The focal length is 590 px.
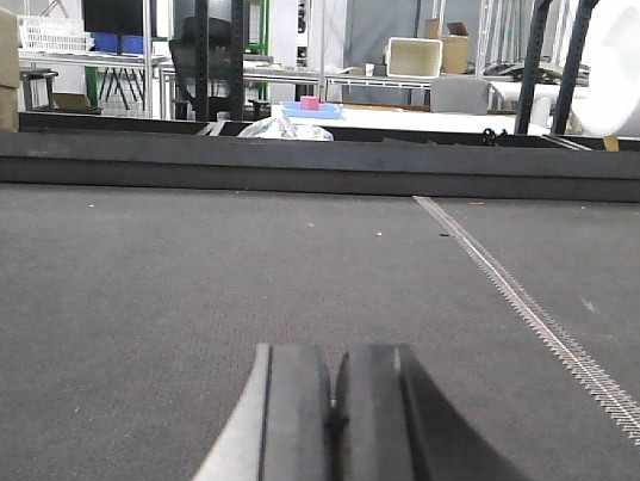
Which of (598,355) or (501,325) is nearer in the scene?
(598,355)

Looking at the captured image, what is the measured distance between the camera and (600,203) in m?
0.964

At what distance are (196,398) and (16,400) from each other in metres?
0.115

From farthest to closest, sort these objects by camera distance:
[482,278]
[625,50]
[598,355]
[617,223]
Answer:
[625,50], [617,223], [482,278], [598,355]

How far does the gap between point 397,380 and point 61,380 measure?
383 millimetres

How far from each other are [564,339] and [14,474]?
429 millimetres

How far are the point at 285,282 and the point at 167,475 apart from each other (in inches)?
11.54

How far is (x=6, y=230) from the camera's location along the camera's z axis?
2.321ft

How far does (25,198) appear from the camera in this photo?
0.832 metres

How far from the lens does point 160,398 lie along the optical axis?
16.11 inches

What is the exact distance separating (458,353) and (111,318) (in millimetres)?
297

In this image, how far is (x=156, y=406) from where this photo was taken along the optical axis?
399 millimetres

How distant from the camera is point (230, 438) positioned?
0.299 ft

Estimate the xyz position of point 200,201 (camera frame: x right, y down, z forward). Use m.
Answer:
(-0.177, -0.059, 0.879)

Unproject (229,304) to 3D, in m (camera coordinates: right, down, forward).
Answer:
(-0.084, 0.060, 0.555)

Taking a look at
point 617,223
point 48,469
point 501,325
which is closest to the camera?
point 48,469

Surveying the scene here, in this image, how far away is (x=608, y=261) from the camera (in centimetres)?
71.3

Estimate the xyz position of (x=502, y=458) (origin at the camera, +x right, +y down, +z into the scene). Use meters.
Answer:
(0.027, 0.032, 0.089)

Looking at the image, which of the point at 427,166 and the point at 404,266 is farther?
the point at 427,166

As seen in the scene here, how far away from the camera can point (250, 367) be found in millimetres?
452

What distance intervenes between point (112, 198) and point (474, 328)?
570 millimetres

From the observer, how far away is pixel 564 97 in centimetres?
198.5

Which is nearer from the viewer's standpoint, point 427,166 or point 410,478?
point 410,478
